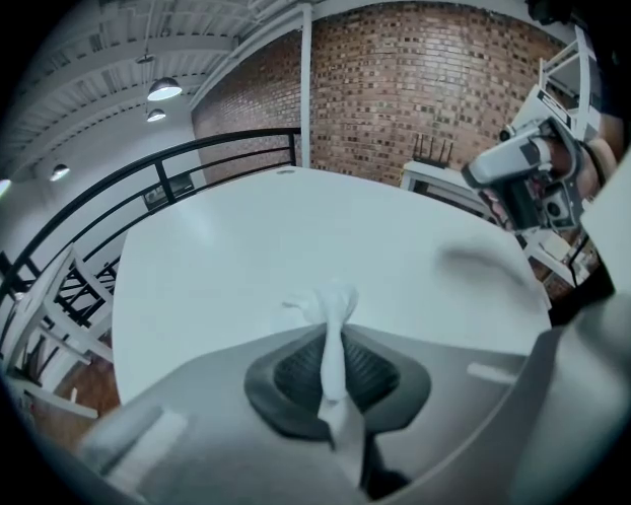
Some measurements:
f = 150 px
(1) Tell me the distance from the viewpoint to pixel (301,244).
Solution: approx. 19.8 centimetres
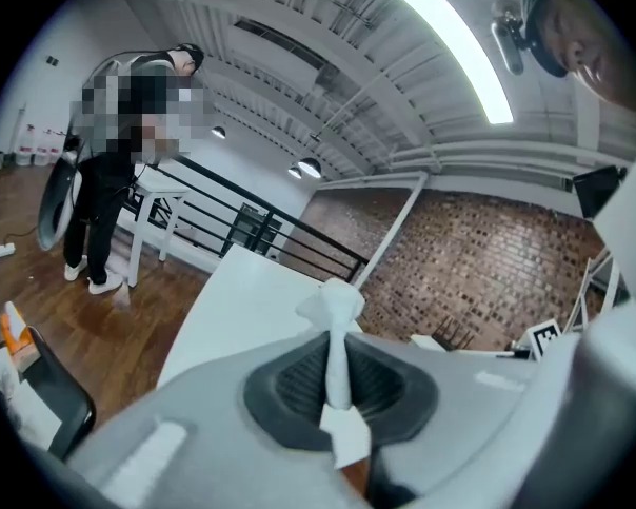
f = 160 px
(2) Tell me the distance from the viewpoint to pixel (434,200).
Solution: approx. 167.5 centimetres
